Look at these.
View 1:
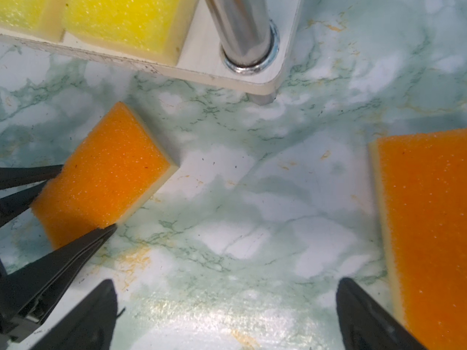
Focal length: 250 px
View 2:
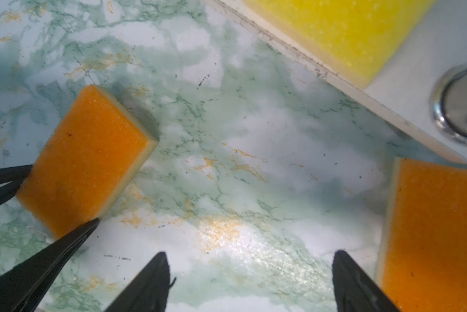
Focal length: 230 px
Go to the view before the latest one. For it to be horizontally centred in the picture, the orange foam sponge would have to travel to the right.
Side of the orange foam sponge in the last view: left.
